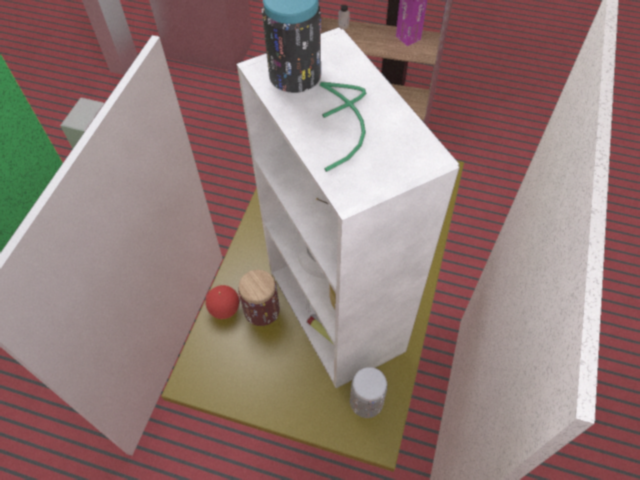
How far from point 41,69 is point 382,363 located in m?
2.763

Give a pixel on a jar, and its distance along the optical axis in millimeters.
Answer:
(368, 392), 1143 millimeters

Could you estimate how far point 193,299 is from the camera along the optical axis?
2.316m

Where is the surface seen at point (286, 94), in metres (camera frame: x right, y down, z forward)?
(-0.049, -0.211, 0.863)

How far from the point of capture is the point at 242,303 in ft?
4.218

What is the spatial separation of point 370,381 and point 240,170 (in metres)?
1.813

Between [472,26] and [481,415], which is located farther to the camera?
[472,26]

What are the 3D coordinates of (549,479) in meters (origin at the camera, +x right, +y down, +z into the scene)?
(0.788, 0.822, 2.044)

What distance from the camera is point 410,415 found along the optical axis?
216.7cm

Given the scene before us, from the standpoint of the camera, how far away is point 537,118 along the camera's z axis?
2960mm

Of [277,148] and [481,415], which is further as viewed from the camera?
[481,415]

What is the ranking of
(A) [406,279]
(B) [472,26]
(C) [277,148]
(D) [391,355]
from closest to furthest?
(A) [406,279], (C) [277,148], (D) [391,355], (B) [472,26]

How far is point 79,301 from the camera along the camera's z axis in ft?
4.974

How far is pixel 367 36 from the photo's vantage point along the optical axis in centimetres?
237.6

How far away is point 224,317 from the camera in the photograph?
4.354 feet

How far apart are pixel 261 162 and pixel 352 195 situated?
343 millimetres

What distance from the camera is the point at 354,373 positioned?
1256 mm

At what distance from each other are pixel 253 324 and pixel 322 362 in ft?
0.592
